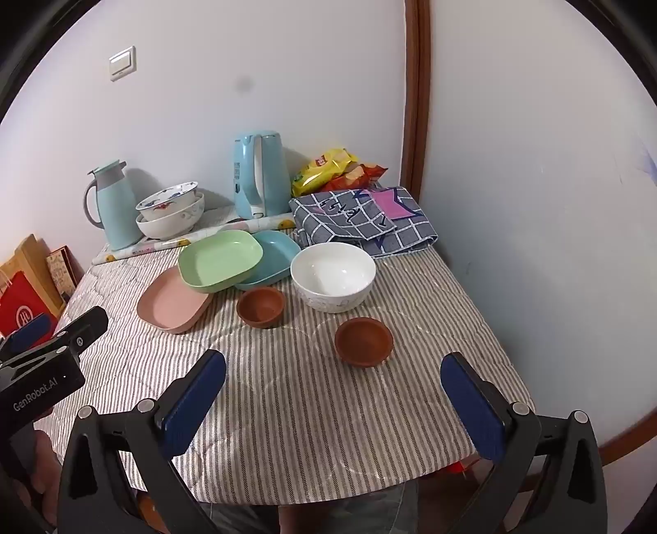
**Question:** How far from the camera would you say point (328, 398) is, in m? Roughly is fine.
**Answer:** 0.27 meters.

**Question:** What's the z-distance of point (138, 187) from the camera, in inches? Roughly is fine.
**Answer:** 22 inches or so.

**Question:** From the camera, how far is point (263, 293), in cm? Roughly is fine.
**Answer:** It's roughly 37 centimeters from the lens.

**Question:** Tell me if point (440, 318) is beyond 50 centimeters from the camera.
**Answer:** No.

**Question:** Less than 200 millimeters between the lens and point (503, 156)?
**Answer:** No.

